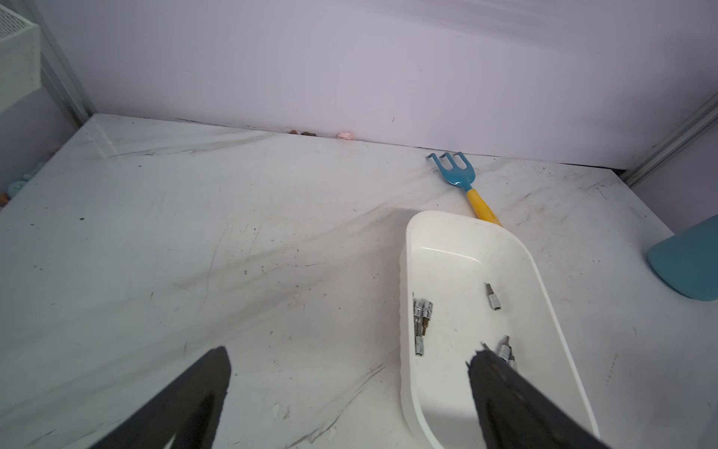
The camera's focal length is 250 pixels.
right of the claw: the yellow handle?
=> yes
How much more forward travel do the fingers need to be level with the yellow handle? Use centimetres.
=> 32.0
